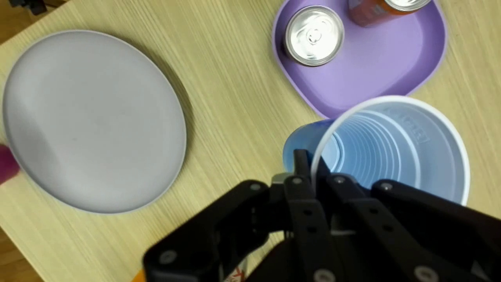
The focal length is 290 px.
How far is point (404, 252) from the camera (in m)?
0.08
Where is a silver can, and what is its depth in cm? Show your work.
Pixel: (315, 28)
Endpoints: (290, 19), (338, 51)
Apparent size = sqrt((338 - 290)^2 + (51 - 19)^2) = 58 px
True size ≈ 5.4 cm
Depth = focal length * true size / apparent size = 290 * 5.4 / 58 = 27.0 cm
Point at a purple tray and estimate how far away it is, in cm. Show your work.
Pixel: (388, 58)
Endpoints: (276, 59), (442, 59)
Apparent size = 442 - 276 = 166 px
True size ≈ 20.2 cm
Depth = focal length * true size / apparent size = 290 * 20.2 / 166 = 35.3 cm
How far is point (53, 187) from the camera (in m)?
0.44
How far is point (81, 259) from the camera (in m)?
0.48
